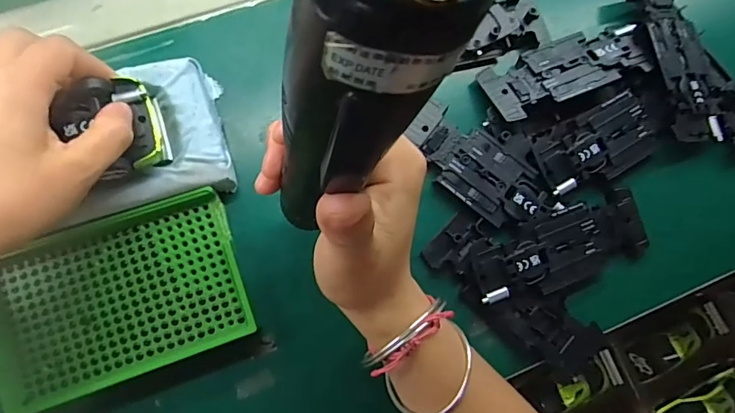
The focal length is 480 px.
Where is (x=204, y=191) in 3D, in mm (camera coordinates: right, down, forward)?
(-98, -9, 287)

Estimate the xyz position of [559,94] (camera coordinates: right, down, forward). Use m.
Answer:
(0.130, -0.076, 0.324)

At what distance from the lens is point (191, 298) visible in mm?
287

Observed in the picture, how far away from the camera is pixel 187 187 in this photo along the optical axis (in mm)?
283

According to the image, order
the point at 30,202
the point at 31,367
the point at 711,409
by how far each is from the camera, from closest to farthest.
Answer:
the point at 30,202 < the point at 31,367 < the point at 711,409

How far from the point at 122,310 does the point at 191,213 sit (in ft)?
0.224

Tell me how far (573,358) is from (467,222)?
0.109 meters

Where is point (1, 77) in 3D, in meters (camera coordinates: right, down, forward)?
(-0.163, -0.057, 0.213)

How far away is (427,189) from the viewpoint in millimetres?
326

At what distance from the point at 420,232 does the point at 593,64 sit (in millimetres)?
170

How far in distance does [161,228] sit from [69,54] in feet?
0.347

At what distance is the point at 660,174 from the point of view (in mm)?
351

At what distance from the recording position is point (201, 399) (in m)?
0.291

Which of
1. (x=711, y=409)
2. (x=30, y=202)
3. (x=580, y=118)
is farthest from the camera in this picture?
(x=711, y=409)

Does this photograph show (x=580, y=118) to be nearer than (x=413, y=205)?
No

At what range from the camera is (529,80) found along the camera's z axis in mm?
334

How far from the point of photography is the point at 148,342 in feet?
0.915

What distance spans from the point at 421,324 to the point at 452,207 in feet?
0.359

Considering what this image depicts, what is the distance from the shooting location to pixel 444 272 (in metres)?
0.319

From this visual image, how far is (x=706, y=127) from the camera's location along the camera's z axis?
1.124ft

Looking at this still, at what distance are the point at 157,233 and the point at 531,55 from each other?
278mm

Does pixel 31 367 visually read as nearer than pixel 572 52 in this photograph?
Yes

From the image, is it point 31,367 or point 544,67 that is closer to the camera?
point 31,367
